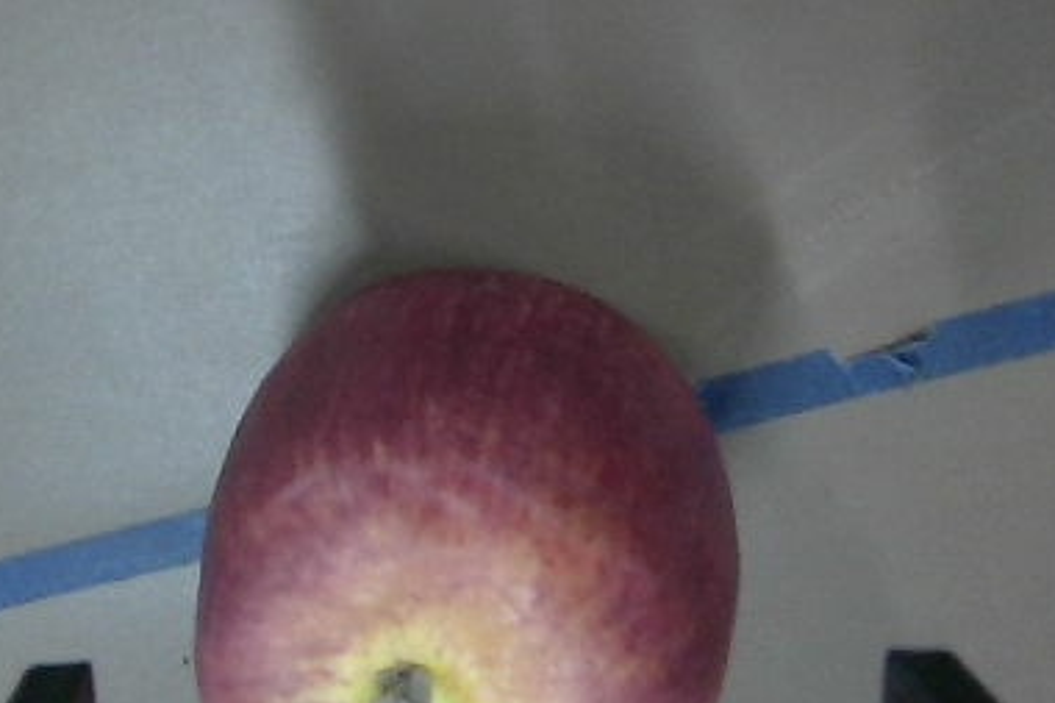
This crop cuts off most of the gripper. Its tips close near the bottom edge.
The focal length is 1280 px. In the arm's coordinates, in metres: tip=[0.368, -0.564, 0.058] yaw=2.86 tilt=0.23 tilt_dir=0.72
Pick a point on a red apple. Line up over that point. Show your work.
Red apple: at (470, 559)
Where the gripper would land: (483, 693)
Error right in the image ≈ -0.001 m
Error up in the image ≈ 0.019 m
Image right, in the arm's axes = (cos(yaw), sin(yaw)) = (cos(2.86), sin(2.86)) = (-0.961, 0.278)
Image up, in the arm's axes = (-sin(yaw), cos(yaw)) = (-0.278, -0.961)
Move = error right × image right + error up × image up = -0.001 × (-0.961, 0.278) + 0.019 × (-0.278, -0.961) = (-0.004, -0.019) m
New position = tip + move = (0.368, -0.564) + (-0.004, -0.019) = (0.364, -0.583) m
Length of the move = √((-0.004)² + (-0.019)²) = 0.019 m
Lined up before the move (within 0.02 m)? 0.019 < 0.02, so yes
